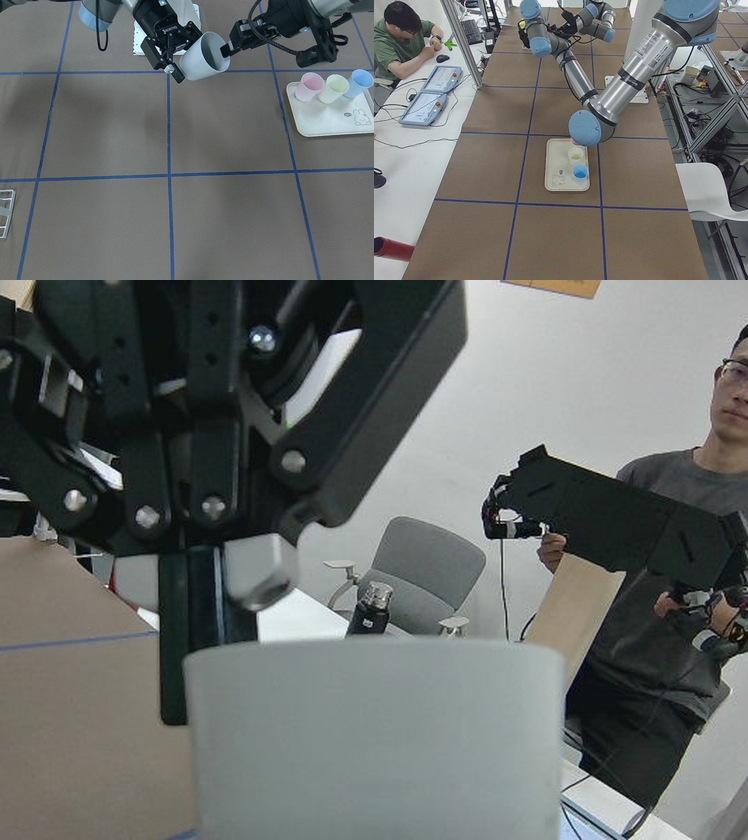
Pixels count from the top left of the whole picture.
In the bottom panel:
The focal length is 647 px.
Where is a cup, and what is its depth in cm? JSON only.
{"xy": [369, 800], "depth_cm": 9.5}
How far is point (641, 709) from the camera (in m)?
1.484
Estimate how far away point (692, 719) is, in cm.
147.6
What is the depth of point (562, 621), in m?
1.241
